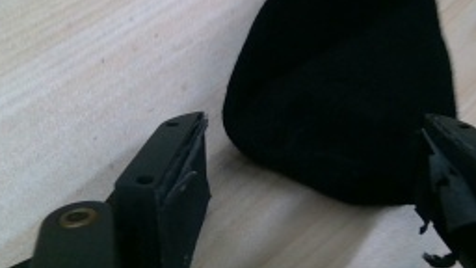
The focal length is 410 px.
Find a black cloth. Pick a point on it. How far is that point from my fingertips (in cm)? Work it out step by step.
Where the fingertips would meet: pixel (311, 149), depth ~ 11.4 cm
Black cloth: pixel (341, 77), depth ~ 11.9 cm
Ahead = object depth - fingertip depth = 11.9 - 11.4 = 0.5 cm
Right of the fingertips ~ 0.9 cm
Down from the fingertips ~ -2.1 cm
Straight-line distance = sqrt(ahead**2 + right**2 + down**2) = sqrt(0.5**2 + 0.9**2 + (-2.1)**2) = 2.3 cm
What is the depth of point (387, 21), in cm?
13.3
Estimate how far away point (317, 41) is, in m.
0.12
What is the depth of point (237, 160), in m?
0.12
